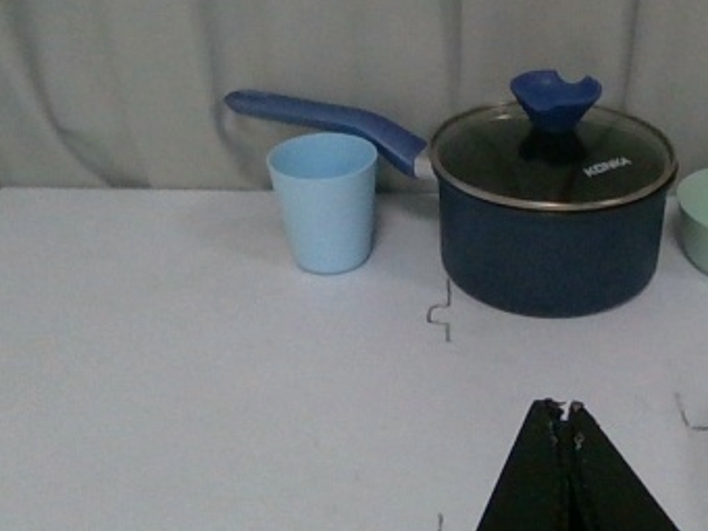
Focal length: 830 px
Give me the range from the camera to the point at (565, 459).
8.5 centimeters
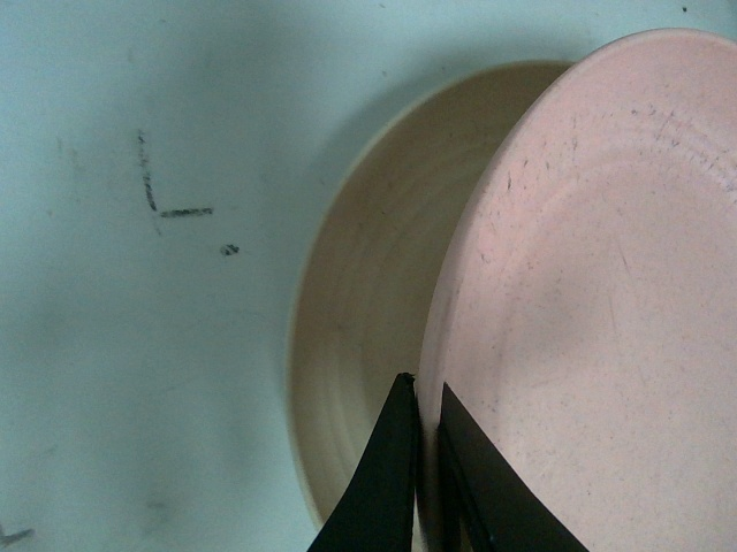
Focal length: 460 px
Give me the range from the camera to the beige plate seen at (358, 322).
15.9 centimeters
